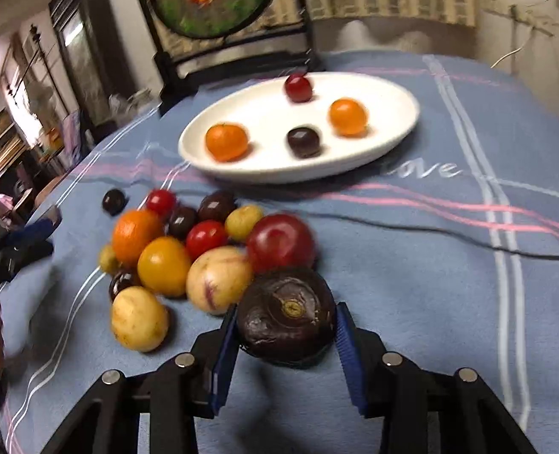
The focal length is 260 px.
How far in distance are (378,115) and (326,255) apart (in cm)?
18.8

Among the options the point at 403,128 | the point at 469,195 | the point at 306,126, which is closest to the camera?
the point at 469,195

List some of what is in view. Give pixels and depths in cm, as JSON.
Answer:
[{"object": "cloth", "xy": [442, 306], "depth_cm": 11.2}, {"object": "dark purple fruit", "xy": [287, 315], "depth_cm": 10.2}, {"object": "red apple", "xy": [281, 243], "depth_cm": 13.3}]

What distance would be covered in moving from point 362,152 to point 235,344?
144mm

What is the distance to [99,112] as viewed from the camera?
136.4cm

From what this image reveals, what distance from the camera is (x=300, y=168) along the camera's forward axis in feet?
0.568

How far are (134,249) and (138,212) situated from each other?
29 mm

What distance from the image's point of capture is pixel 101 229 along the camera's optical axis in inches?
9.88

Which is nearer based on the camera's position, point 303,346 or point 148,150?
point 303,346

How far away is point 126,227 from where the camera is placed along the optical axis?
169mm

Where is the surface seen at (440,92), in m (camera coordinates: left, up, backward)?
(-0.218, 0.191, -0.275)

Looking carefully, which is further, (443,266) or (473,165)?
(473,165)

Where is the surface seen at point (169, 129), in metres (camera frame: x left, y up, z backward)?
(0.189, 0.169, -0.402)

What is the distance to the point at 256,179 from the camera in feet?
0.632

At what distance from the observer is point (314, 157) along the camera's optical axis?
0.737 feet

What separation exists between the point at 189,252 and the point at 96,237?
166 millimetres

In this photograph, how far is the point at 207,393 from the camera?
0.061 meters

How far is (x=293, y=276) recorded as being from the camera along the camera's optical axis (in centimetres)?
11.4
